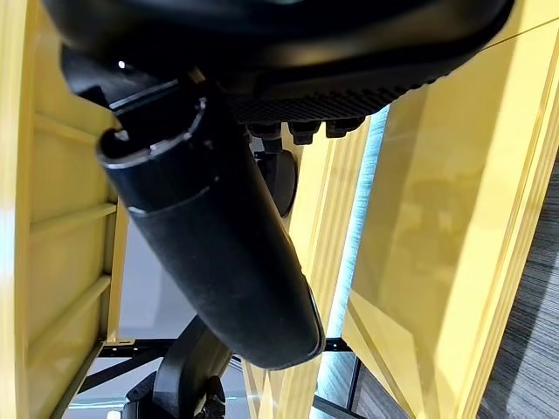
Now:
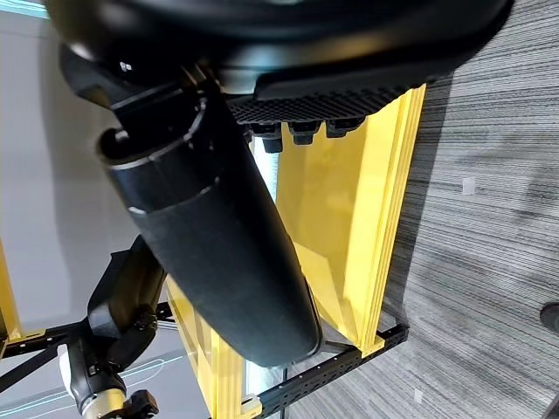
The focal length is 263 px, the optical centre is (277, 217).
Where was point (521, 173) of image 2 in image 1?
out of view
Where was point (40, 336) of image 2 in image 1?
[129, 344]
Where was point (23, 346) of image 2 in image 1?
[114, 350]
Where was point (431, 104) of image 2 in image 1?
[556, 178]
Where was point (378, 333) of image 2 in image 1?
out of view
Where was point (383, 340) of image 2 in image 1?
out of view
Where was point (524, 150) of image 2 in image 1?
out of view
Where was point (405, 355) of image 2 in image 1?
out of view
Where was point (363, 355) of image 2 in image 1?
out of view
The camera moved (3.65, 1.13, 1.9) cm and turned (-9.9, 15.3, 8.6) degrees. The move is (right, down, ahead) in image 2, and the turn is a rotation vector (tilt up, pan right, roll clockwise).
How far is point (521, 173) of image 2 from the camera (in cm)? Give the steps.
Match in image 1: out of view, so can't triangulate
Depth ~ 53.9 cm
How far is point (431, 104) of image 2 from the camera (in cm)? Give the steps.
Match in image 1: (556, 178)
Lens distortion: too large to triangulate
Depth ~ 67.0 cm
